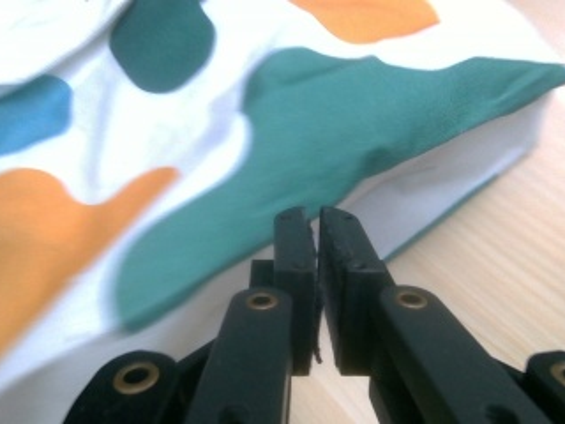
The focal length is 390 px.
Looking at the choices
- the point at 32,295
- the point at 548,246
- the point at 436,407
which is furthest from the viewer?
the point at 548,246

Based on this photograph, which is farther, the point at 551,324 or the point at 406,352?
the point at 551,324

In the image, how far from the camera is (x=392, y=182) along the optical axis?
21.8 centimetres

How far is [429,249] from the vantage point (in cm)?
20.7

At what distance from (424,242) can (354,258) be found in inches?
5.68

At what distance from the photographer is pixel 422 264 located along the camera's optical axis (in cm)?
20.3

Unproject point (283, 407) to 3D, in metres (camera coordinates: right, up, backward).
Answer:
(0.000, -0.026, -0.050)

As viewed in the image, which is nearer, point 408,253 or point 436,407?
point 436,407

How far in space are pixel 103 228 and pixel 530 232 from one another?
23.2cm

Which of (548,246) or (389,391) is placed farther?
(548,246)

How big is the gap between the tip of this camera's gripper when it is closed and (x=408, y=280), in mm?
108

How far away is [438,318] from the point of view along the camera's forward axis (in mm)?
65

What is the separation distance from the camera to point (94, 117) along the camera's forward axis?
234 millimetres

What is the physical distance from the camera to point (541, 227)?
216 millimetres

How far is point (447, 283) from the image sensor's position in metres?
0.198

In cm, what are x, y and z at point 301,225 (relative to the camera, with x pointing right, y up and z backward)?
(0.5, -0.3, -9.6)

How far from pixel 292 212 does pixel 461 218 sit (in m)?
0.149

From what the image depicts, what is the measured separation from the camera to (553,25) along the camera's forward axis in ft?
1.004

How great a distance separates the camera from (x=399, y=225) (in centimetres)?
21.1

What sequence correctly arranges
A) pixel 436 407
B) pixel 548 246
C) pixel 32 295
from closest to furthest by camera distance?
pixel 436 407
pixel 32 295
pixel 548 246

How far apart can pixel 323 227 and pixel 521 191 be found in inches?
7.40

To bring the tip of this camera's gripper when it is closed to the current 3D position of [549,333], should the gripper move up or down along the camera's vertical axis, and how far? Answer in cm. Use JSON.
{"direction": "down", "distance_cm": 5.2}

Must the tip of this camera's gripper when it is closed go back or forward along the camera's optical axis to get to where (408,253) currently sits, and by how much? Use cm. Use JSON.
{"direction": "forward", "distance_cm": 9.3}

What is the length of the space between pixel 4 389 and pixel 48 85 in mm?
194

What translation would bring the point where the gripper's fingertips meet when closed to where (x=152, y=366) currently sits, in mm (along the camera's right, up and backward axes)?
(-27, -17, 54)

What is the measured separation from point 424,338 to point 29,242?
0.657 feet

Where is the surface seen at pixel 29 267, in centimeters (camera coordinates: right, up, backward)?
(-12.5, -2.8, -18.7)
